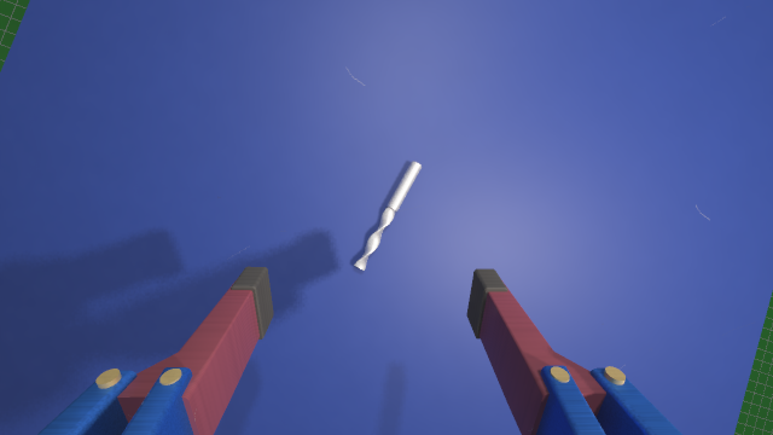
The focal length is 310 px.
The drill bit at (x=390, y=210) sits 11cm from the gripper's fingertips.
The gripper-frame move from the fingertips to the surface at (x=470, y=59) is 8cm right, 10cm up and 17cm forward.
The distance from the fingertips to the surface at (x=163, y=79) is 22cm.
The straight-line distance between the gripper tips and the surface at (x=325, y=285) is 11cm.
